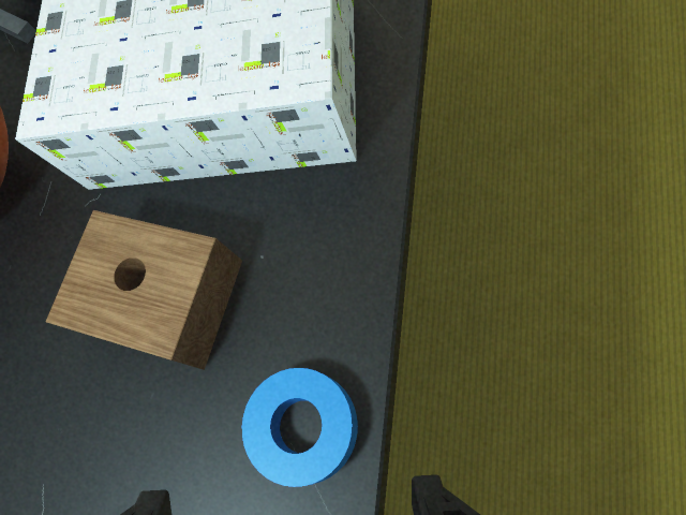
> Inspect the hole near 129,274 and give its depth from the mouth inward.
2.8cm.
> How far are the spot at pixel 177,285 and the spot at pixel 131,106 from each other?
11.8cm.
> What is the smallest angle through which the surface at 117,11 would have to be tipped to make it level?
0 deg.
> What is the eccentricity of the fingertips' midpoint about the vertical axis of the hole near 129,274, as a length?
20.2cm.
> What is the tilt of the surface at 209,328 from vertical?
0 deg.
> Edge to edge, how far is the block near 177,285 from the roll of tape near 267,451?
4.5cm.
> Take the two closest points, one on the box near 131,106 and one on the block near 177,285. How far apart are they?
4.0cm.
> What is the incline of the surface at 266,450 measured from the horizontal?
0 deg.
